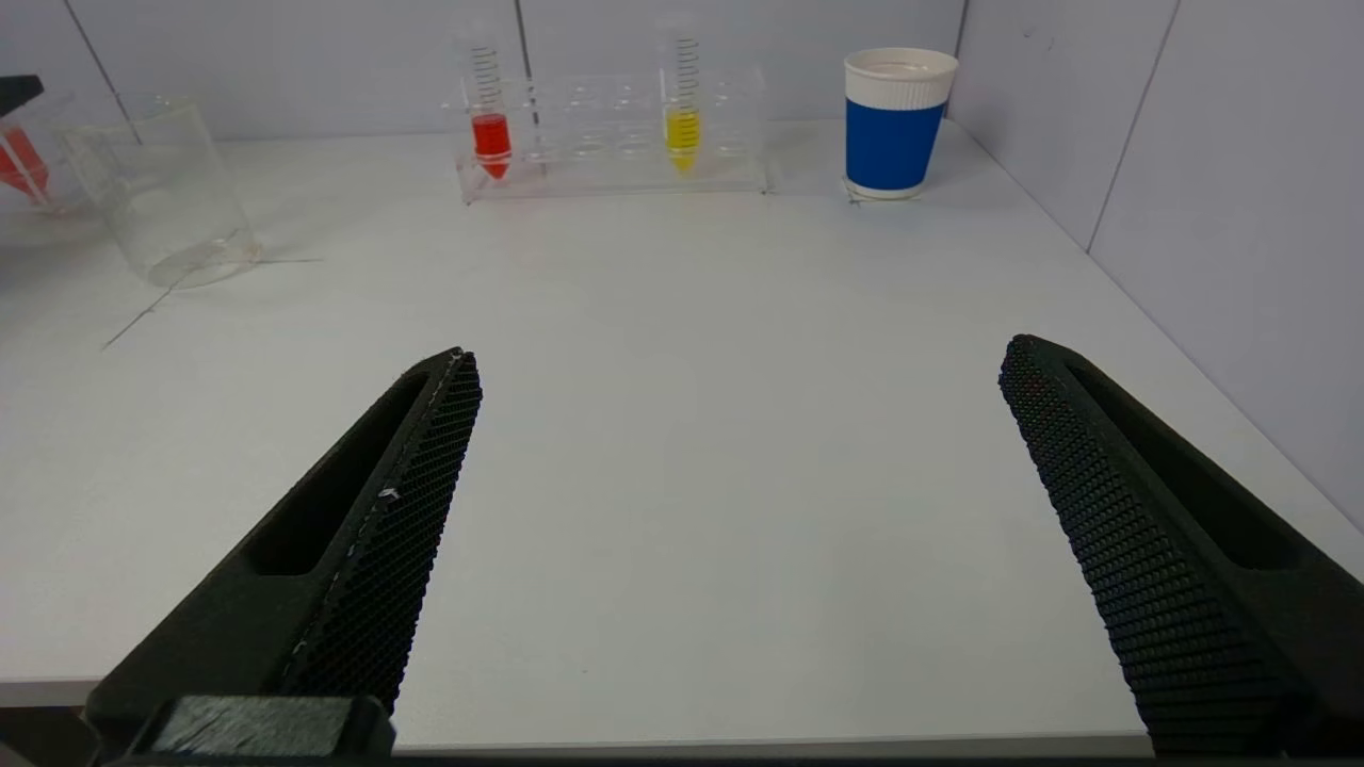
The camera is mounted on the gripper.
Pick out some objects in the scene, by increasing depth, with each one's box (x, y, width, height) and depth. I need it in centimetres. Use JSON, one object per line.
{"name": "clear plastic beaker", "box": [56, 94, 205, 195], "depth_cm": 40.5}
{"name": "blue white paper cup", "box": [845, 48, 113, 151], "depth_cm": 46.5}
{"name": "tube with yellow liquid", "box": [664, 17, 38, 159], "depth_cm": 51.9}
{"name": "tube with red liquid", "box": [470, 42, 42, 138], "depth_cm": 53.0}
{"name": "clear test tube rack", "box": [446, 67, 322, 138], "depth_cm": 61.9}

